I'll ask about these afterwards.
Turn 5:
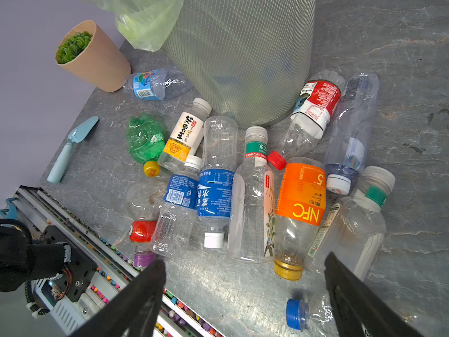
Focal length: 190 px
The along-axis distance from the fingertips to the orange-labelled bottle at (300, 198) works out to 15.3 cm.
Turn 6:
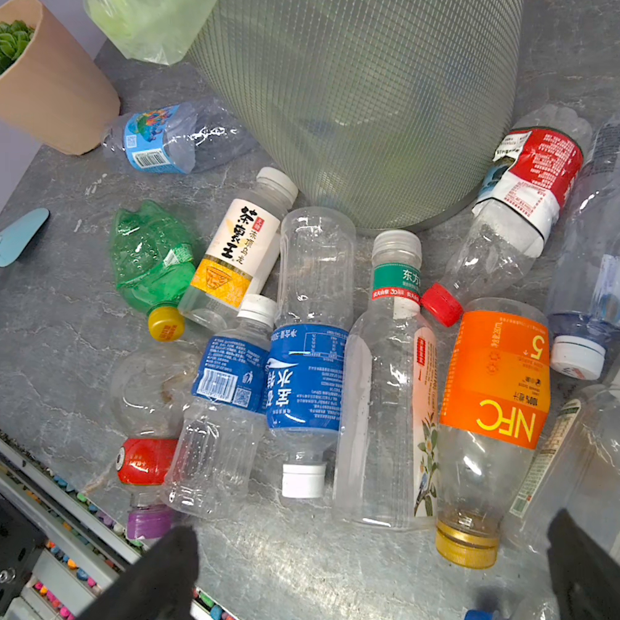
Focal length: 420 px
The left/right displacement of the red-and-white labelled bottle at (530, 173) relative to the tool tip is 11.8 cm to the right.
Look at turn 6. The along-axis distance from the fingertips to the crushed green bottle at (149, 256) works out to 34.6 cm.
